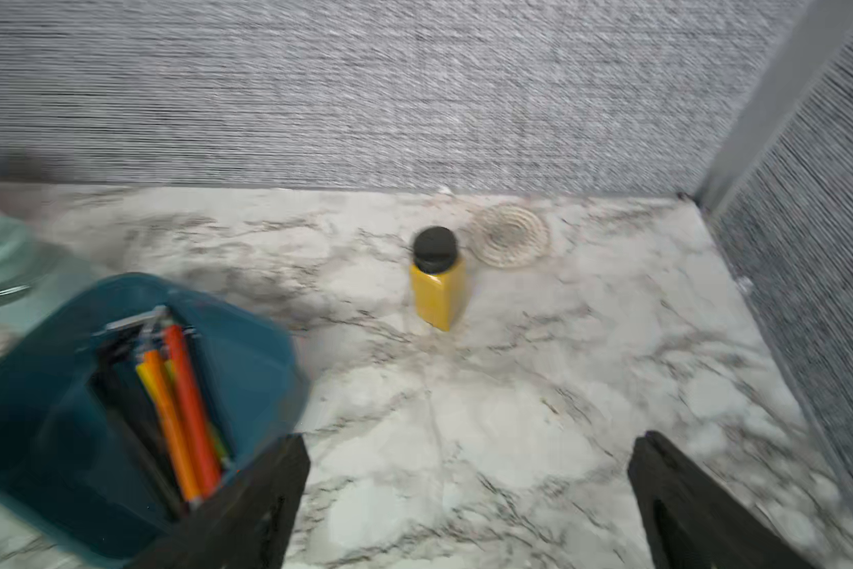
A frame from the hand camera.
Checking: how far is the hex keys at (202, 433) from my camera right now? Roughly is fine. 12 in.
How far is the hex keys at (202, 433) laterally from where the fingertips are? Roughly is fine. 9 in to the left to line up with the hex keys at (202, 433).
